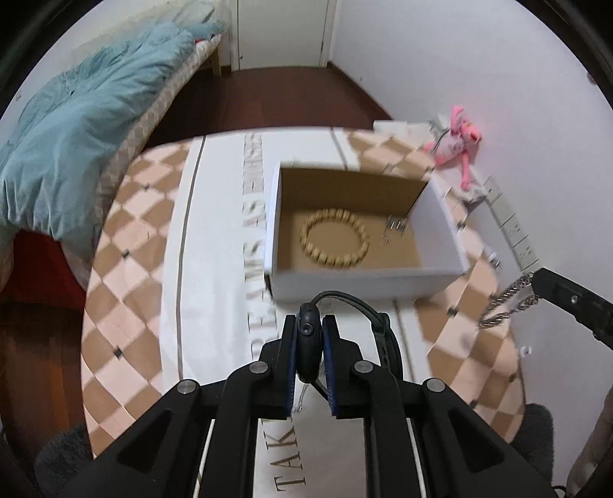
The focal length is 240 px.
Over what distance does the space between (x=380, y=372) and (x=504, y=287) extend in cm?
91.1

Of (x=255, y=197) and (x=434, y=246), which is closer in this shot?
(x=434, y=246)

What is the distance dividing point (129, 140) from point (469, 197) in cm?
108.0

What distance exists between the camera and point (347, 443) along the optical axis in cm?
16.9

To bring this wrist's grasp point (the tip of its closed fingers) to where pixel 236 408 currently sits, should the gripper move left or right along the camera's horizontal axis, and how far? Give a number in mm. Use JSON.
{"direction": "left", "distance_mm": 21}

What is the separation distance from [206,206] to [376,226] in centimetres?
21.8

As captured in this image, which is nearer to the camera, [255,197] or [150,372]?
[150,372]

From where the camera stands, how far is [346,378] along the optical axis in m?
0.078

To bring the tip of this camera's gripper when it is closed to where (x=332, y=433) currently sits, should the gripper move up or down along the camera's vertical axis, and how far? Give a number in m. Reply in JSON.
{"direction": "down", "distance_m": 0.124}

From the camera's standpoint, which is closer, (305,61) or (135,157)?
(135,157)

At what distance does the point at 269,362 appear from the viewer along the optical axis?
8.8 cm

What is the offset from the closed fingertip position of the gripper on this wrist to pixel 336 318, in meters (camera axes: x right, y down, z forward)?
(0.029, 0.022, 0.097)

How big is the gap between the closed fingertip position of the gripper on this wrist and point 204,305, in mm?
139

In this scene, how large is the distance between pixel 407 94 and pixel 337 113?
0.471 meters

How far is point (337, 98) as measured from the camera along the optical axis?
54.44 inches

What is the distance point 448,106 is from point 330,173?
36.82 inches

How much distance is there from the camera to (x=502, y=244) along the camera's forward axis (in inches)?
25.21

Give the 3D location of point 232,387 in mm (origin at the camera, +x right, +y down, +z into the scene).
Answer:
(-25, 43, 68)

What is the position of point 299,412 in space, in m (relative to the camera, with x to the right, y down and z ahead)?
(-0.008, 0.138, 0.182)

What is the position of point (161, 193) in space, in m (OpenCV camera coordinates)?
(-0.212, -0.097, 0.283)

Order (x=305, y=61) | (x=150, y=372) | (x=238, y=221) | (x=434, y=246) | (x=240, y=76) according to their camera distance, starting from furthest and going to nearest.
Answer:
(x=305, y=61) → (x=240, y=76) → (x=238, y=221) → (x=434, y=246) → (x=150, y=372)

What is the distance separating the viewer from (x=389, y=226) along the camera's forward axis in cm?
28.5

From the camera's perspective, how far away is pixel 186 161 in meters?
0.316

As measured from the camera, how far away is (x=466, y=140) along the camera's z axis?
62.4 cm

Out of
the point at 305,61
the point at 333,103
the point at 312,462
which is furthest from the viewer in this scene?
the point at 305,61

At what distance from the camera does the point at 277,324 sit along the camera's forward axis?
0.719ft

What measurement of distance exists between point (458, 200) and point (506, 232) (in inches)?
21.01
